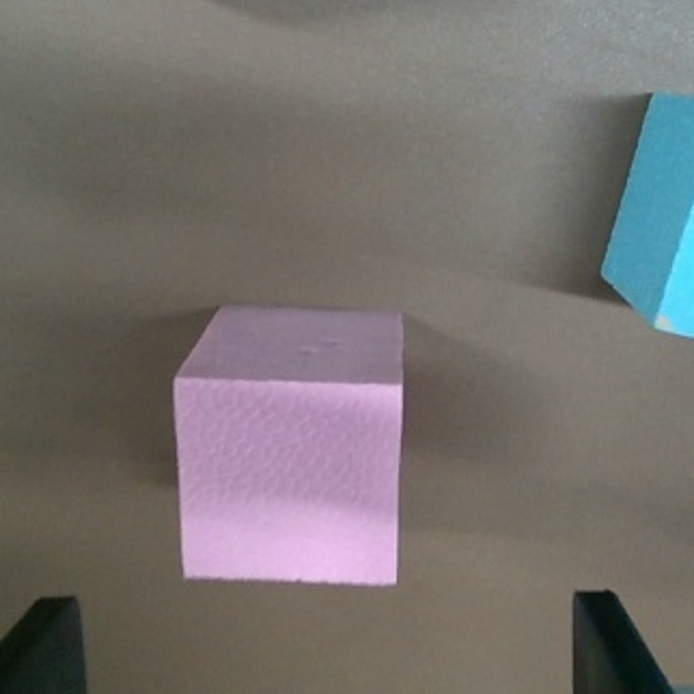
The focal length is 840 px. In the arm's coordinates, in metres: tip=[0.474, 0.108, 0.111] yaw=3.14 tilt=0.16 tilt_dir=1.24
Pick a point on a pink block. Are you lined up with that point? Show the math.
Pink block: at (289, 445)
Spot straight below the gripper: (349, 485)
Error right in the picture ≈ -0.015 m
Error up in the picture ≈ 0.011 m
Picture right, in the arm's axes = (cos(yaw), sin(yaw)) = (cos(3.14), sin(3.14)) = (-1.000, 0.002)
Picture up, in the arm's axes = (-sin(yaw), cos(yaw)) = (-0.002, -1.000)
Move = error right * picture right + error up * picture up = -0.015 * (-1.000, 0.002) + 0.011 * (-0.002, -1.000) = (0.015, -0.011) m
Target = tip + move = (0.474, 0.108) + (0.015, -0.011) = (0.489, 0.097) m
Length of the move = sqrt(0.015^2 + (-0.011)^2) = 0.019 m
Lined up (within 0.02 m)? 0.019 < 0.02, so yes
